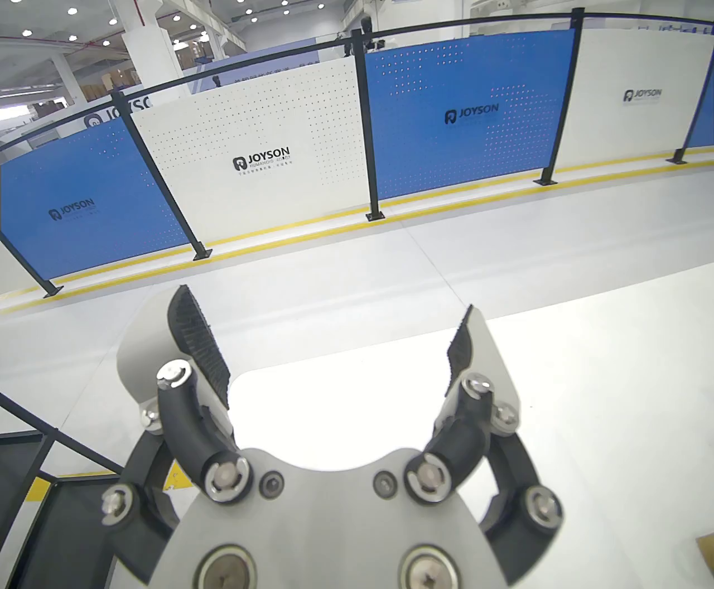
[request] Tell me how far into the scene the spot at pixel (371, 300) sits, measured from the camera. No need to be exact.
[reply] The depth is 1.45 metres.
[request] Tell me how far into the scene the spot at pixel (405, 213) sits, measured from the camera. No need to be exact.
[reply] The depth is 2.04 metres.
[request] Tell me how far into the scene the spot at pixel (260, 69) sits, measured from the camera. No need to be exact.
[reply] The depth is 1.49 metres.
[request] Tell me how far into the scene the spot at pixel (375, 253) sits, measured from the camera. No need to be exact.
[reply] The depth is 1.75 metres.
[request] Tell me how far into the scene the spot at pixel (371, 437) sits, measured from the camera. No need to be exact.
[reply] The depth is 0.35 metres.
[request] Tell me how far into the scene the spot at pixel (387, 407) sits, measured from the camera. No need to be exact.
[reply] The depth is 0.37 metres.
